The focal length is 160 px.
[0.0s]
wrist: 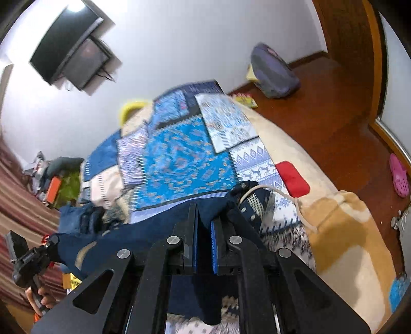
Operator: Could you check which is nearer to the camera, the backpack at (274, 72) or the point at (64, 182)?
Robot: the backpack at (274, 72)
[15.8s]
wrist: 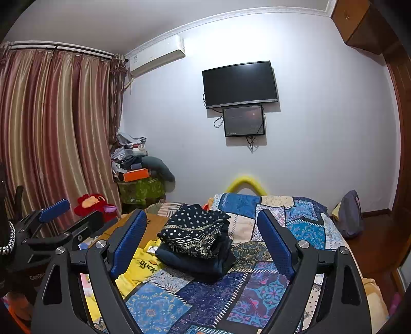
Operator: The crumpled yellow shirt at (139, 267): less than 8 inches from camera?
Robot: no
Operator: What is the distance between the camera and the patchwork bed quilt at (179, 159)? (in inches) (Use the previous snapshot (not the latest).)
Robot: 16.6 inches
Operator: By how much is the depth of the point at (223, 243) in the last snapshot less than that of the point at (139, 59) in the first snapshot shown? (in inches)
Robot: 16.4 inches
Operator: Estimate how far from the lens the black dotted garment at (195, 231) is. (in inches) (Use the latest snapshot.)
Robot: 20.4 inches
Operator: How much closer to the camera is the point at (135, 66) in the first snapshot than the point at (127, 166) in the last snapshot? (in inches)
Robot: 26.1 inches
